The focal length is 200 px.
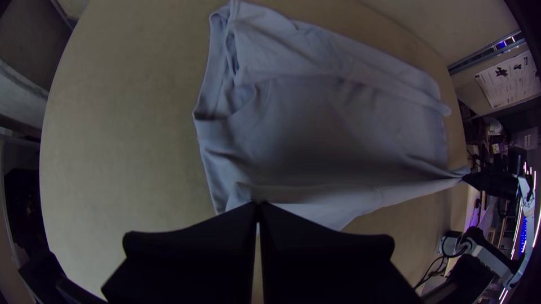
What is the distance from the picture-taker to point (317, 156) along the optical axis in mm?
259

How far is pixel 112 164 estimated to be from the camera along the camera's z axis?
0.652 feet

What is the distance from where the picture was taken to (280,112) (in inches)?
9.94

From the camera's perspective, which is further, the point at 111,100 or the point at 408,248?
the point at 408,248

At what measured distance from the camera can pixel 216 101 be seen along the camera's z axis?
236 mm

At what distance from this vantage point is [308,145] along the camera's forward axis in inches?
10.12

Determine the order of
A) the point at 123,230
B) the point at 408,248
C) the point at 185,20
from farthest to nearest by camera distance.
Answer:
the point at 408,248, the point at 185,20, the point at 123,230

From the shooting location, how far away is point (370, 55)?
30.7 cm

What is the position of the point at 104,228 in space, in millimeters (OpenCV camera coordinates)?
(-204, 99, 184)

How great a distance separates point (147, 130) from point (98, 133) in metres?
0.079

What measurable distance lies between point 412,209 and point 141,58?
558 millimetres

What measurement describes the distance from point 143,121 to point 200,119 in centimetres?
7.6

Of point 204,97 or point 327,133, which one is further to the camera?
point 327,133

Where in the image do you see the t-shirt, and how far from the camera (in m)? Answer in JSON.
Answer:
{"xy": [333, 129], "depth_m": 0.268}

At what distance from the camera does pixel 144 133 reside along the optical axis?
0.213 meters

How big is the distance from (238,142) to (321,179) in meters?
0.123

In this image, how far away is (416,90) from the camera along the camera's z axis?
32.6 cm

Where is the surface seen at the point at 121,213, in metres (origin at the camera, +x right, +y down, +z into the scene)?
(-0.173, 0.074, 0.194)
